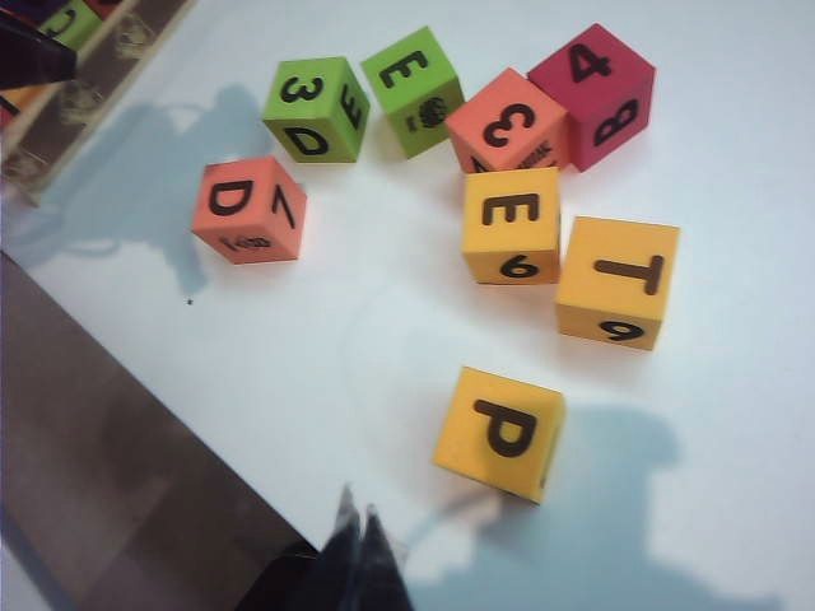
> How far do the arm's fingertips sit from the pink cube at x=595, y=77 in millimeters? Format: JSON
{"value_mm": 308}
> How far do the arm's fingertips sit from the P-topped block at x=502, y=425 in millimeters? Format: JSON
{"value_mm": 187}
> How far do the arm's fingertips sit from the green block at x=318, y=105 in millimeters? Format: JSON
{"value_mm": 335}
